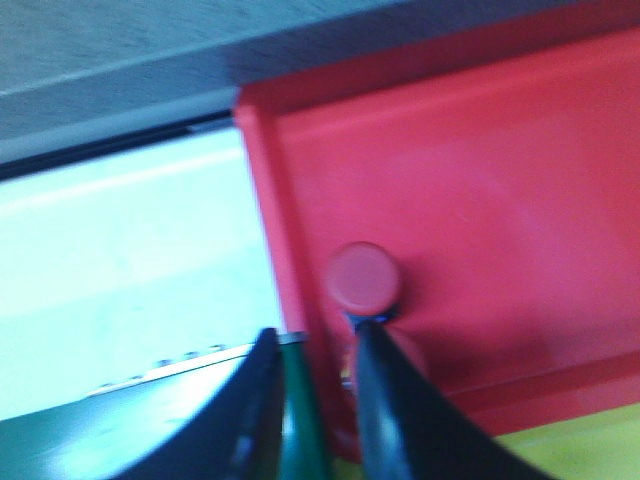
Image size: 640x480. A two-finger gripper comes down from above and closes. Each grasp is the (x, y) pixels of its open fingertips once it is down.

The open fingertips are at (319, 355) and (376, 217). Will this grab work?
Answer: Yes

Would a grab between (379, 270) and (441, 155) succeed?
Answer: No

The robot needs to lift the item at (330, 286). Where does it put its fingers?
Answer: [[309, 286], [417, 290]]

